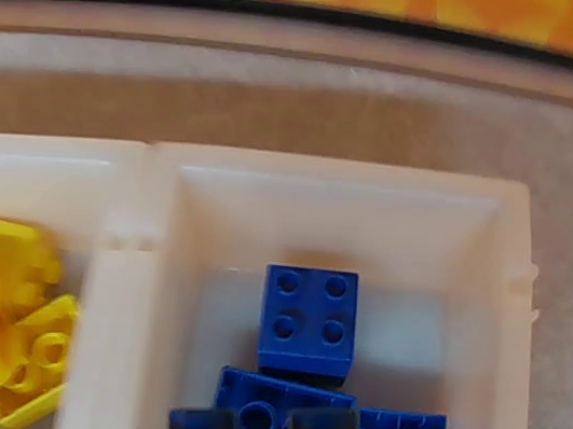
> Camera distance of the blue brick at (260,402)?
The camera is 24.6 cm from the blue brick at (260,402).
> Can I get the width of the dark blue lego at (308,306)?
3.0 cm, roughly.
